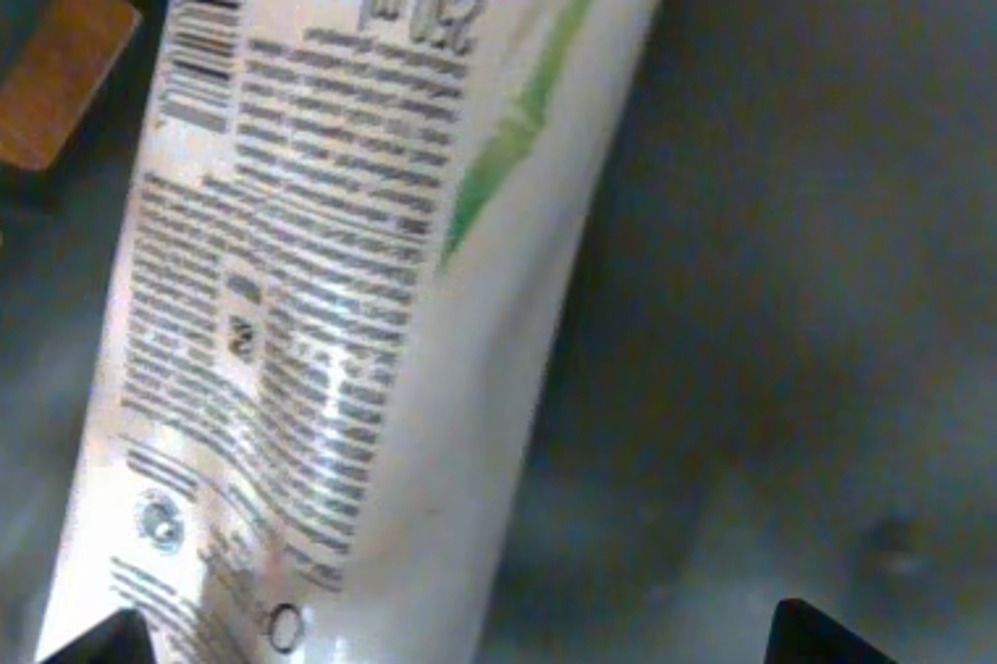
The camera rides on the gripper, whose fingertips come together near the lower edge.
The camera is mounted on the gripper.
Question: What lateral and vertical jog brings the TCP onto the line toward the long white packet at (407,19) (centimetres)?
Answer: 0.4 cm left, 6.6 cm up

Question: Could you estimate how far the long white packet at (407,19) is from the camera (centimetres)?
Answer: 7.2 cm

